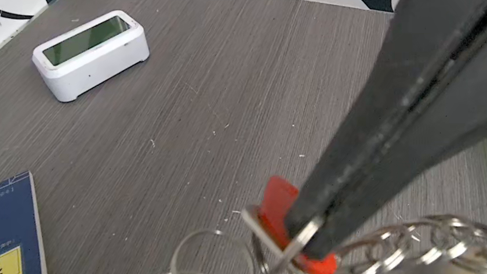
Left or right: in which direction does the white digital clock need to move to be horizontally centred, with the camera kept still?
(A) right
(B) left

A

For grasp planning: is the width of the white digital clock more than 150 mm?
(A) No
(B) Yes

A

